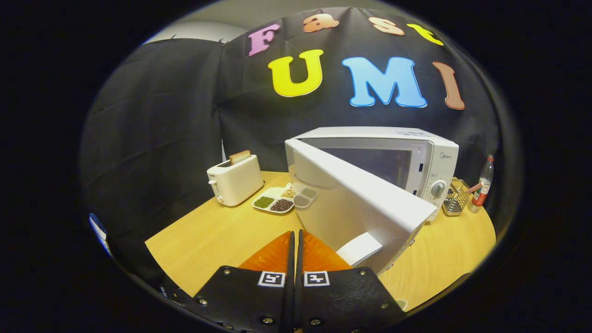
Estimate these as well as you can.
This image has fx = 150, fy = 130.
From where the picture was taken, the white toaster at (x=235, y=180) is about 18.9 inches away.
Of the wooden table at (x=217, y=231) and pixel (x=257, y=84), nearest the camera position is the wooden table at (x=217, y=231).
Judging by eye, pixel (x=194, y=256) is 10.1 inches from the camera.
Along the camera's viewing axis, the white microwave at (x=419, y=155) is 9.3 inches out.
Measured point to point, the wooden table at (x=217, y=231) and pixel (x=379, y=100) are 31.6 inches apart.
